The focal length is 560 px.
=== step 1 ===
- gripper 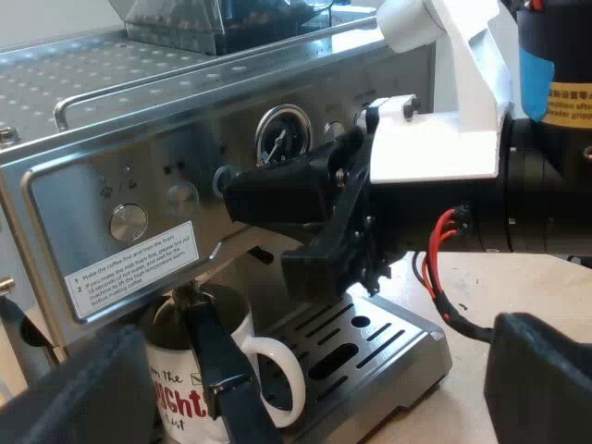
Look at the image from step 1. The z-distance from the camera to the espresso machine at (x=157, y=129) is 26.6 cm.
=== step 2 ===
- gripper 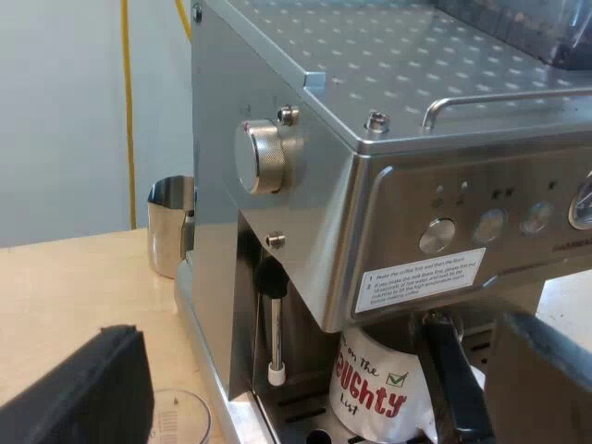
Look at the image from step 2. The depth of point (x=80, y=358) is 9.8 cm.
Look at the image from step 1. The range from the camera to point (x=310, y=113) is 33.3 cm.
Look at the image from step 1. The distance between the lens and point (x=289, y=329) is 53.1 cm.
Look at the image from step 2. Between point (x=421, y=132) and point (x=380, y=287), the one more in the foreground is point (x=421, y=132).
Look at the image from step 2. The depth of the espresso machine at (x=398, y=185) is 22.1 cm.
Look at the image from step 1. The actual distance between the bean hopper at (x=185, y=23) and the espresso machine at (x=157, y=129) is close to 14.2 cm.
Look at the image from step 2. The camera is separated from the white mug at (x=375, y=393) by 38.3 cm.
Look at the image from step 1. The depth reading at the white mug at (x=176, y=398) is 39.5 cm.
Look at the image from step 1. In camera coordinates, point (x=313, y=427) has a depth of 42.9 cm.
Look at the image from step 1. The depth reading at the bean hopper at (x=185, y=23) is 37.5 cm.
